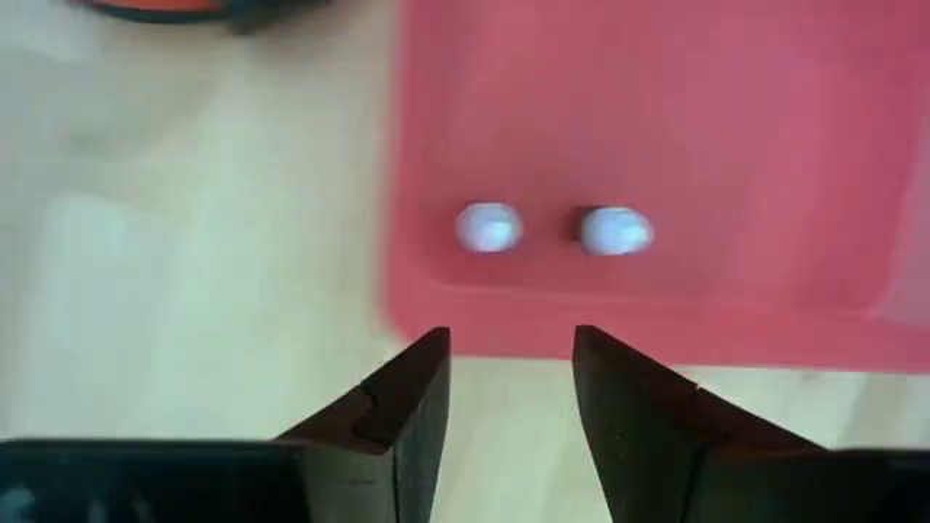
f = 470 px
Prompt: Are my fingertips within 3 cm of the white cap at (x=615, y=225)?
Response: no

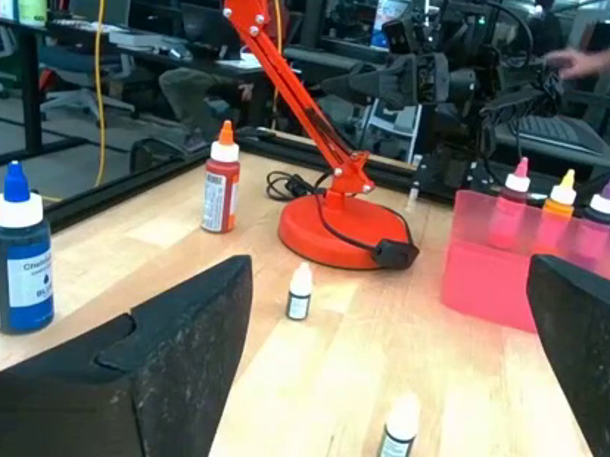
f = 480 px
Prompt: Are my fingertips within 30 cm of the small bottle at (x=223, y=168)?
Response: no

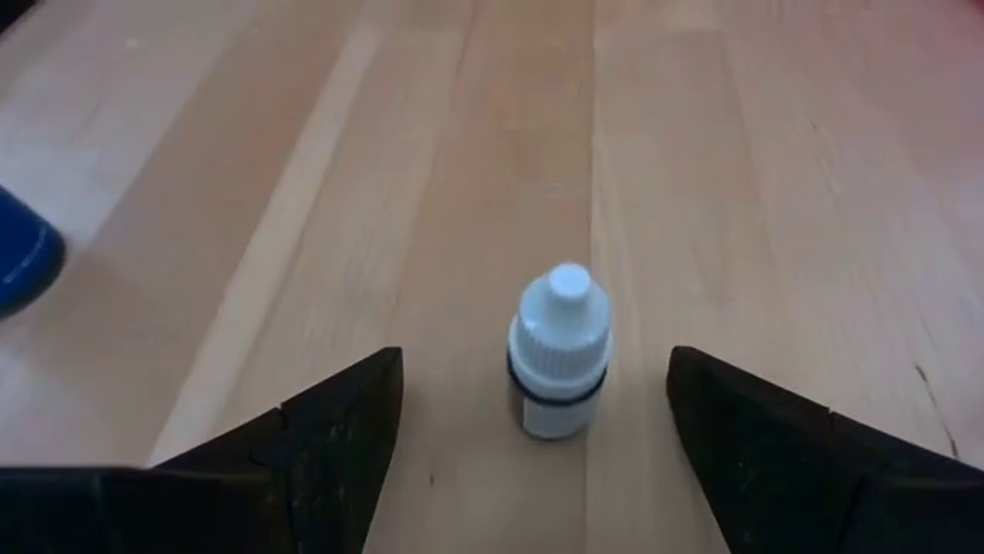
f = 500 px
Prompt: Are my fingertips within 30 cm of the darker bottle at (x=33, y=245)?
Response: yes

